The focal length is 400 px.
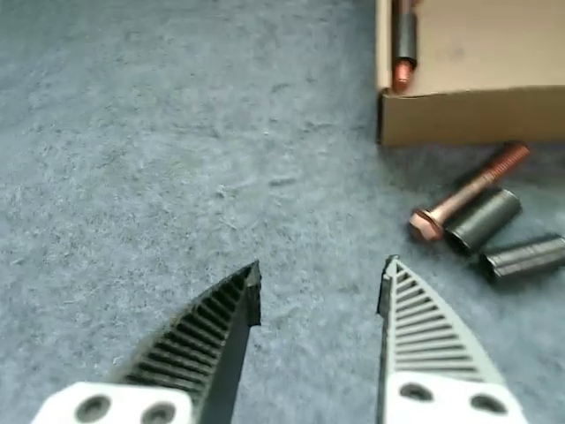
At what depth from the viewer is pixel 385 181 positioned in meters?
0.221

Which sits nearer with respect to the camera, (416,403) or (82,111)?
(416,403)

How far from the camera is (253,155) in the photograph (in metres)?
0.246

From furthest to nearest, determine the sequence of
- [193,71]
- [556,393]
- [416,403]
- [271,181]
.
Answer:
[193,71] > [271,181] > [556,393] > [416,403]

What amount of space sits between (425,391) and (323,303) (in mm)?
131

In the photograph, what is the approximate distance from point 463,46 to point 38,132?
0.296 metres

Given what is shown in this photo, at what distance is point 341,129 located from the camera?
0.239 metres

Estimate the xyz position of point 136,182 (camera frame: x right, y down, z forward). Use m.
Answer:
(-0.095, -0.019, 0.259)

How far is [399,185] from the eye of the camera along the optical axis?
218 millimetres

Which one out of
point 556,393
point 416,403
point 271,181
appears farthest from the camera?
point 271,181

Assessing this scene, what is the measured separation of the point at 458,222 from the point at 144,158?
19.5cm

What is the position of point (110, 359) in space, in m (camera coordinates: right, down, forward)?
(-0.095, 0.081, 0.222)

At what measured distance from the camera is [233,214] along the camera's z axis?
9.26 inches

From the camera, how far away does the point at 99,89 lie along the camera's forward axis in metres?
0.296

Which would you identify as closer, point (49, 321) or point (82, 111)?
point (49, 321)

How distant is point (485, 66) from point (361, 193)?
103mm

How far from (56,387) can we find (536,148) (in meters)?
0.292

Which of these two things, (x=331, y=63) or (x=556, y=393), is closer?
(x=556, y=393)

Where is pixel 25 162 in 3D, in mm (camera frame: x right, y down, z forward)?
(-184, -36, 287)

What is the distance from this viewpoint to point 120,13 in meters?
0.321

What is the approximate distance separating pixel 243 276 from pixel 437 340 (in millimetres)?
58

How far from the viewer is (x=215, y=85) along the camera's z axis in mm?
272

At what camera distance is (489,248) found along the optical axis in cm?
19.7
